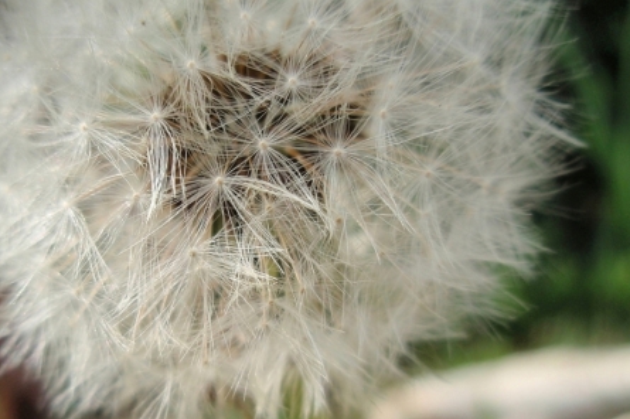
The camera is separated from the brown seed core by 5.3cm.
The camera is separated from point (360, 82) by 5.4cm.
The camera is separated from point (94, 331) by 5.5cm.
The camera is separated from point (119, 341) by 5.3cm.
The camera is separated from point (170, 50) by 5.3cm.
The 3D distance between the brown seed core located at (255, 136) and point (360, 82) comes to 0.8cm.
